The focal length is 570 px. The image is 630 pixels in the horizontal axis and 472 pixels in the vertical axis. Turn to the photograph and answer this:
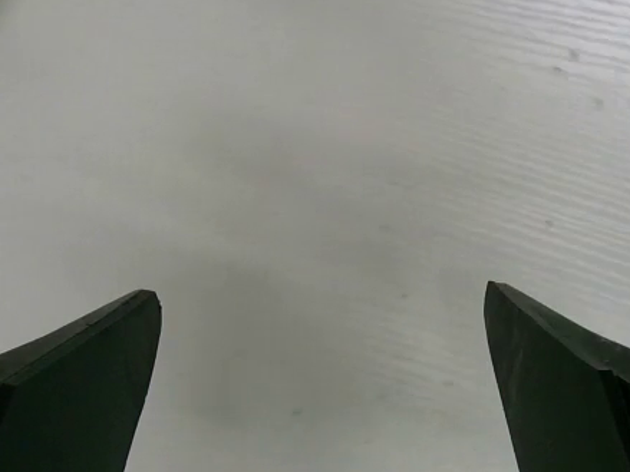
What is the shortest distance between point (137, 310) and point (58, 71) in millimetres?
151

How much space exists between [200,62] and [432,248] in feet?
0.380

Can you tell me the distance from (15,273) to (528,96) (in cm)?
23.6

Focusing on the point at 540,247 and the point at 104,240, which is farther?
the point at 104,240

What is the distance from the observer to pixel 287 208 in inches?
8.93

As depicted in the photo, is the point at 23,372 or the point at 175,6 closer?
the point at 23,372

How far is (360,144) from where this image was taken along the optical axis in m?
0.213

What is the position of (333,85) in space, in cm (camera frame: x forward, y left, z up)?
(21.1, -0.7, 5.6)

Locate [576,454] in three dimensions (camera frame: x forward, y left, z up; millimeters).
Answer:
(92, -43, -36)

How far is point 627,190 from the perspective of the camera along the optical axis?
0.633 feet

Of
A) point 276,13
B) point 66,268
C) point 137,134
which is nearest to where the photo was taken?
point 276,13

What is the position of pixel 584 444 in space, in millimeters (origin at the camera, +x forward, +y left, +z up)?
(88, -43, -33)

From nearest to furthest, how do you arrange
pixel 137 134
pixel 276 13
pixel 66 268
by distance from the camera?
1. pixel 276 13
2. pixel 137 134
3. pixel 66 268

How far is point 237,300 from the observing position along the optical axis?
242 millimetres

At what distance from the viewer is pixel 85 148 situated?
9.61 inches

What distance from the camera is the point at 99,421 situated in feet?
0.375

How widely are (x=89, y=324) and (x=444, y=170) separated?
0.449 feet

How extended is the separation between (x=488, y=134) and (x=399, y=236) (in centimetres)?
5.0

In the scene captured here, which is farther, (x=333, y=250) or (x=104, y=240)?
(x=104, y=240)

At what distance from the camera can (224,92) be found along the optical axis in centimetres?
22.3

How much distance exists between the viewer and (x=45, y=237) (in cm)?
25.9

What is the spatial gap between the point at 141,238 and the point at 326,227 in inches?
3.24

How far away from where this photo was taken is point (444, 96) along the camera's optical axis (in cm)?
20.2
